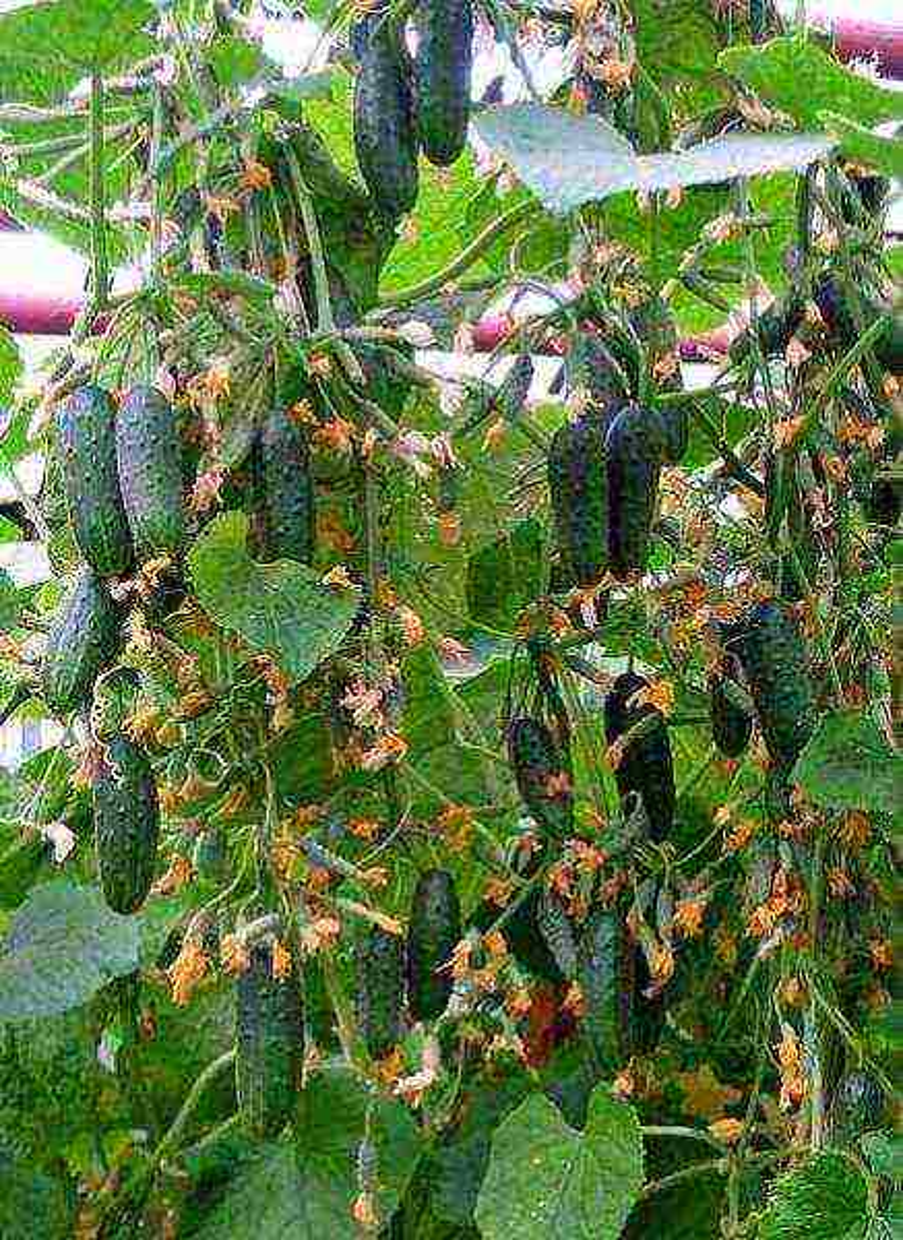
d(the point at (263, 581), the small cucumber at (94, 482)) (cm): 11.2
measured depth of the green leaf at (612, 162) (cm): 155.9
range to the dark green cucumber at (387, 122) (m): 1.743
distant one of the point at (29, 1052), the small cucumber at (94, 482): point at (29, 1052)
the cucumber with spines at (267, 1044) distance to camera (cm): 165.4
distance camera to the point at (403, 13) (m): 1.746
